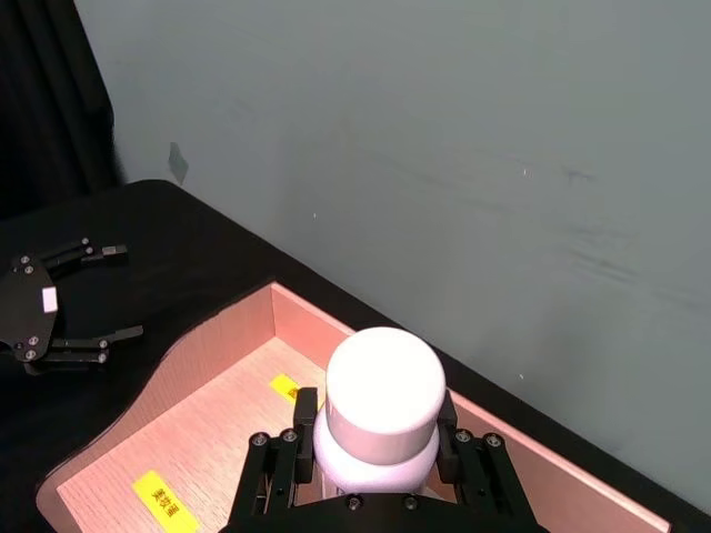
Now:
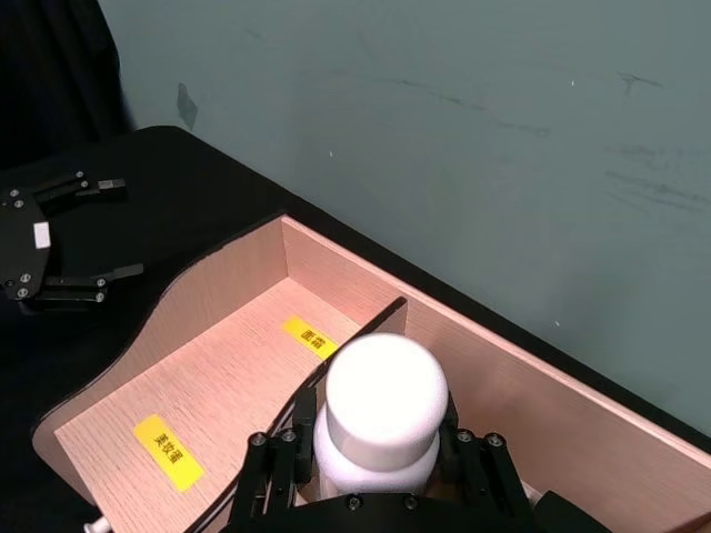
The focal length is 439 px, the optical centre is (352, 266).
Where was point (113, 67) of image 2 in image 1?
[108, 124]
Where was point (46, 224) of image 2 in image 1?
[53, 289]
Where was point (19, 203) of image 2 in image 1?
[29, 269]
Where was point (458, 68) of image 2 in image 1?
[429, 151]
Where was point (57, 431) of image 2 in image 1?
[59, 487]
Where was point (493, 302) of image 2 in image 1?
[465, 356]
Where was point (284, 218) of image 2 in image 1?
[274, 285]
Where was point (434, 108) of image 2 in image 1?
[409, 183]
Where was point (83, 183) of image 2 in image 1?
[88, 249]
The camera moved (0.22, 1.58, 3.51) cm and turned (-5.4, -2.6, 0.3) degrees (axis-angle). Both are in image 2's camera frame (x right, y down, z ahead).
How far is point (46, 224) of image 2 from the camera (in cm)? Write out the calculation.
Same point in image 1: (53, 289)
Lens distortion: small
With the camera's turn undone = (53, 289) rotated by (5.4, 2.6, -0.3) degrees = (82, 249)
Shift in x = 82 - 46 = 36 px
Pixels from centre = 82 - 352 = -270 px
Depth = (focal length * move right - pixels from centre * move ahead) / shift = (439 * 0.22 - (-270) * 3.51) / 36 = (96.58 - (-947.7)) / 36 = 1044.28 / 36 = 29.0 cm
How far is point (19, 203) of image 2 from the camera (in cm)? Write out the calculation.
Same point in image 1: (29, 269)
Lens distortion: small
With the camera's turn undone = (29, 269) rotated by (5.4, 2.6, -0.3) degrees = (58, 230)
Shift in x = 58 - 19 = 39 px
Pixels from centre = 58 - 352 = -294 px
Depth = (focal length * move right - pixels from centre * move ahead) / shift = (439 * 0.22 - (-294) * 3.51) / 39 = (96.58 - (-1031.94)) / 39 = 1128.52 / 39 = 28.9 cm
